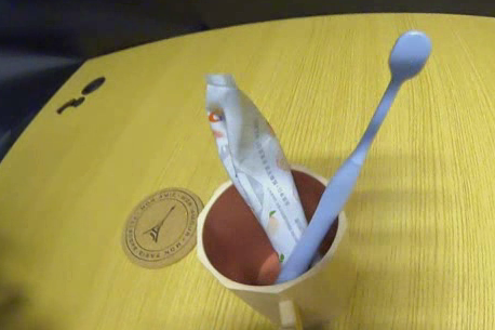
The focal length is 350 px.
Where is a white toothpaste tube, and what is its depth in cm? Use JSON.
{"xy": [251, 177], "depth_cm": 16.2}
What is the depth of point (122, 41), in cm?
58.9
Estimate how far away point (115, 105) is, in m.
0.473
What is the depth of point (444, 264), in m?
0.217
